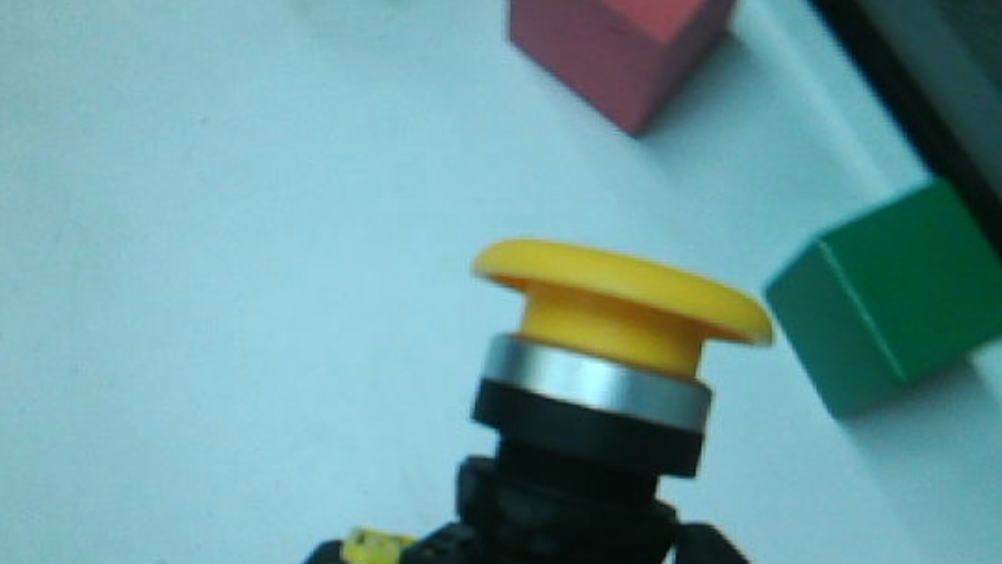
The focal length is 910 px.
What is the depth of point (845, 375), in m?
0.274
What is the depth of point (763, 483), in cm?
28.8
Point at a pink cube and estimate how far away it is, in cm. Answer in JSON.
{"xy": [620, 10], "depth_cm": 26.5}
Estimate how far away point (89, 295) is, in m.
0.291
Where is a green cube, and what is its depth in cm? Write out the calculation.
Position in the image: (900, 288)
Edge pixels: (851, 222), (936, 372)
Apparent size = √((936 - 851)² + (372 - 222)²) = 172 px
True size ≈ 4.7 cm
Distance = focal length × true size / apparent size = 910 × 4.7 / 172 = 24.9 cm
